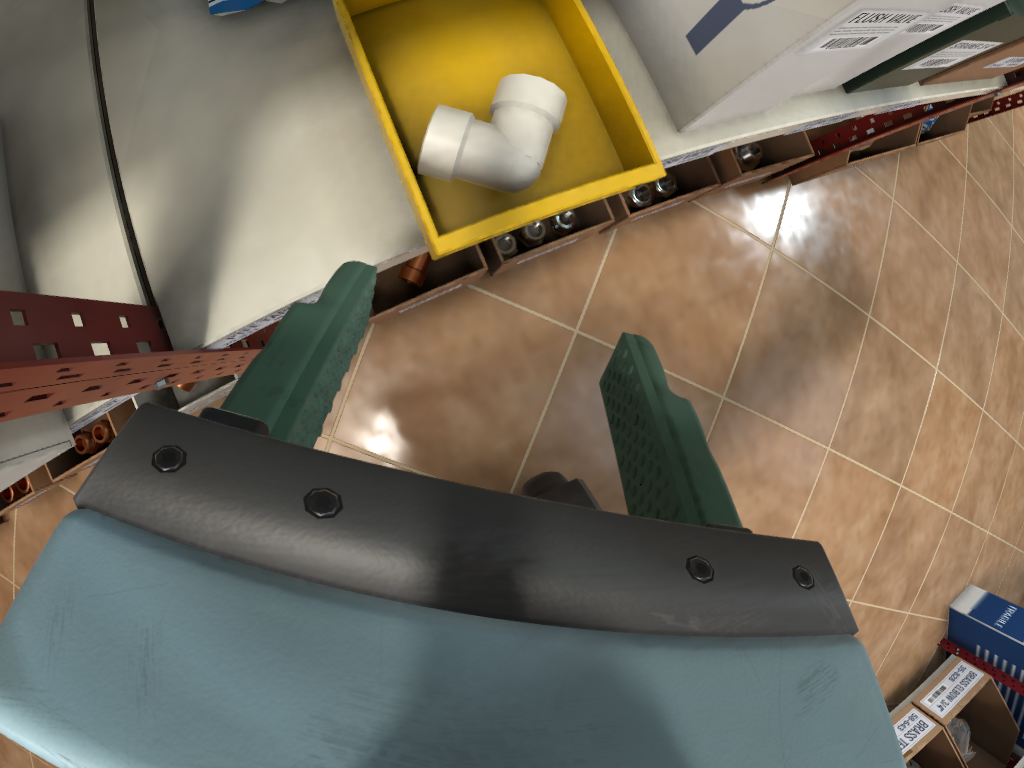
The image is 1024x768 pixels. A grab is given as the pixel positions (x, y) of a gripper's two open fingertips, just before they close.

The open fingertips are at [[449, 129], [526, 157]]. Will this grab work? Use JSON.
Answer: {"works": false, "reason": "too_narrow"}

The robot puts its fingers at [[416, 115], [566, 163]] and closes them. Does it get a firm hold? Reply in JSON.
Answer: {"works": true}

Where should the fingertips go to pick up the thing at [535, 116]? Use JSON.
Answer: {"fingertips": [[414, 121], [560, 166]]}

